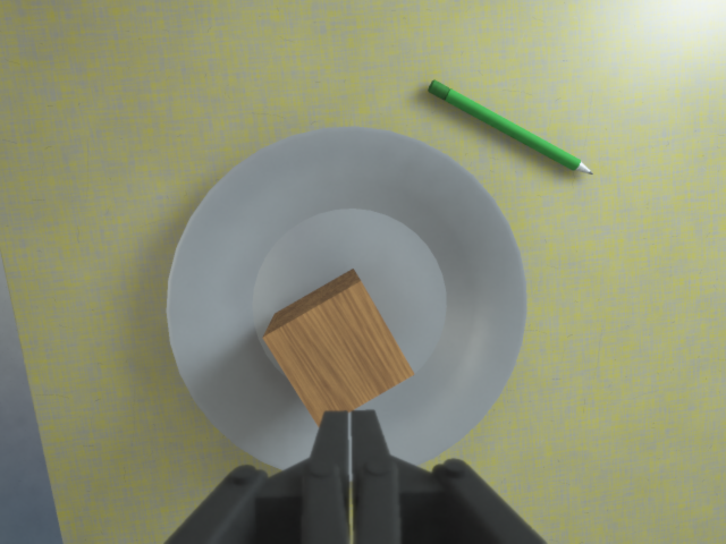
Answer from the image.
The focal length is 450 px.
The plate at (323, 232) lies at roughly 29 cm from the camera.
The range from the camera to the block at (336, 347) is 24 cm.
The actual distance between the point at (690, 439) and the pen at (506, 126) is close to 27 cm.
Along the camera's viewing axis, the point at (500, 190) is 30 cm out.
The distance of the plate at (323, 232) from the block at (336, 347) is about 8 cm.
